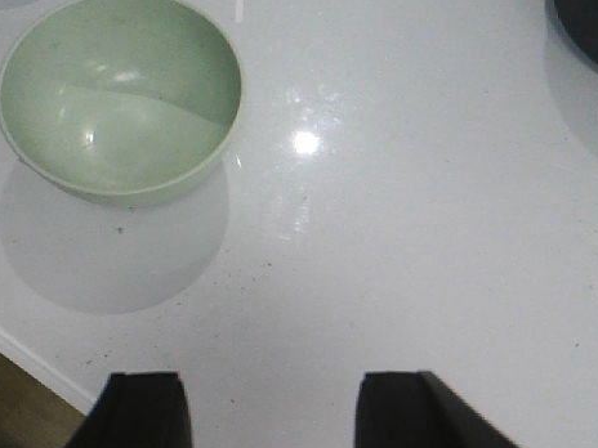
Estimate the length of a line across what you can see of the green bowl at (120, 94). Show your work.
Real span ≈ 12.9 cm
Edge pixels: (13, 47), (226, 140)
Span in the image = √((226 - 13)² + (140 - 47)²) = 232 px
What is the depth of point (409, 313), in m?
0.368
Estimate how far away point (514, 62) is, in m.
0.445
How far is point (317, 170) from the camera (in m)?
0.402
